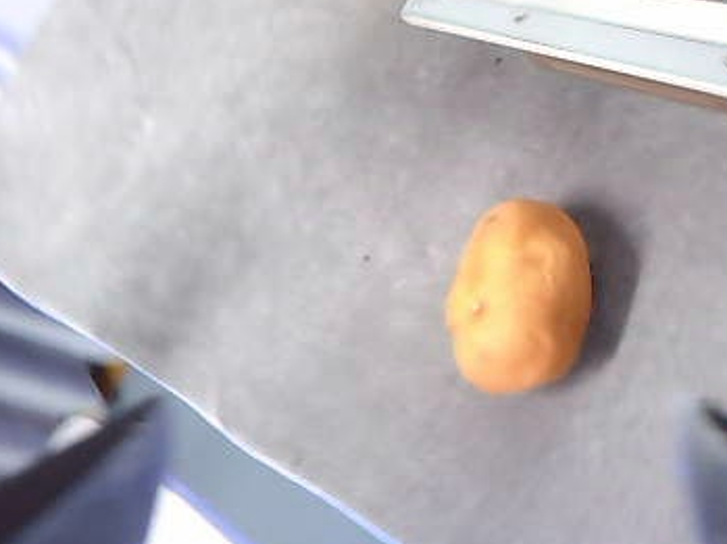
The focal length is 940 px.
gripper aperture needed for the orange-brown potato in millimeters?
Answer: 63mm
